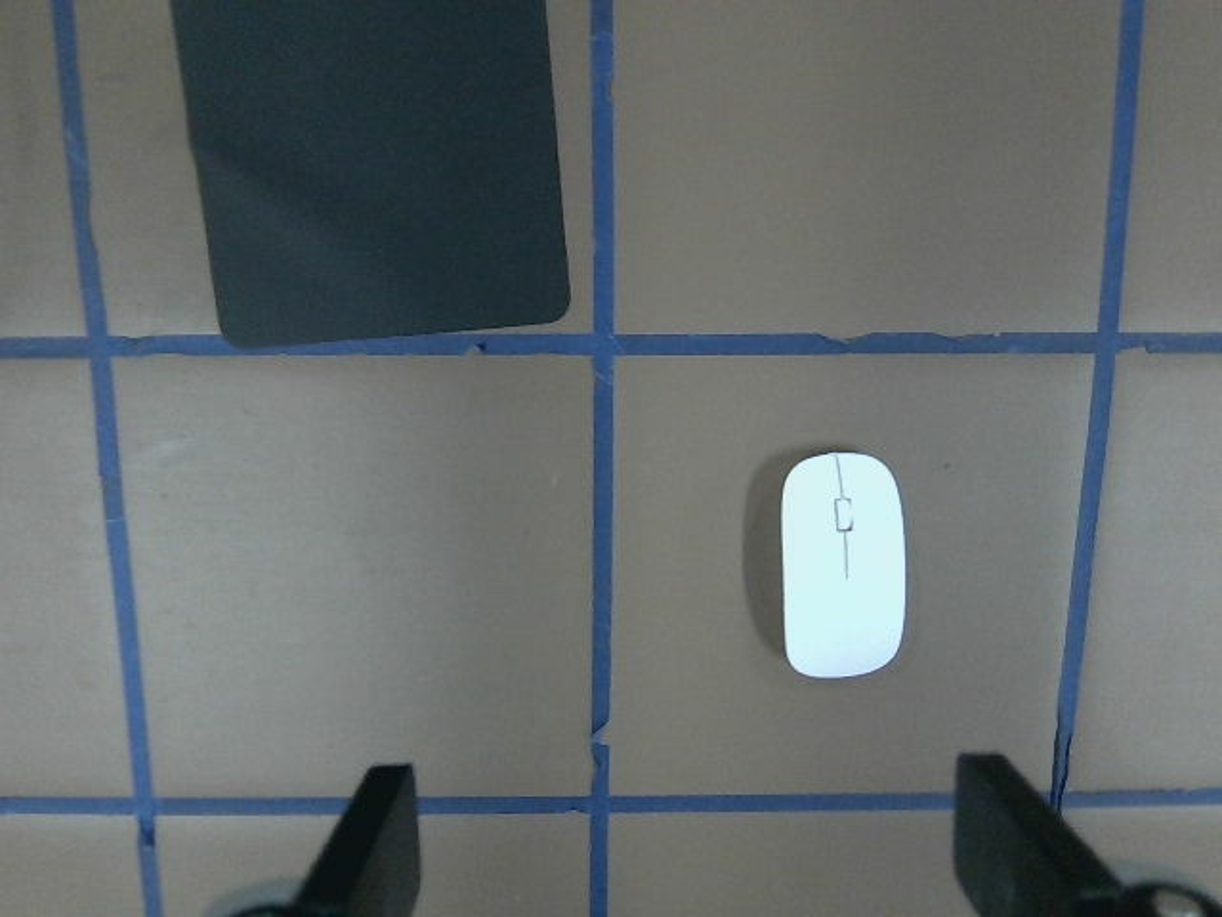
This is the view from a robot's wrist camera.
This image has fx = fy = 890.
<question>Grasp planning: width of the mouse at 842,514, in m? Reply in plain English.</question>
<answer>The real-world width of the mouse at 842,514 is close to 0.057 metres.</answer>
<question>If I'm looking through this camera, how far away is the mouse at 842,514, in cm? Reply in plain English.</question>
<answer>From where the picture was taken, the mouse at 842,514 is about 41.3 centimetres away.</answer>
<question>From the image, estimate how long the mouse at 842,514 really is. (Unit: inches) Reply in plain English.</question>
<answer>Physically, the mouse at 842,514 is about 4.4 inches in length.</answer>
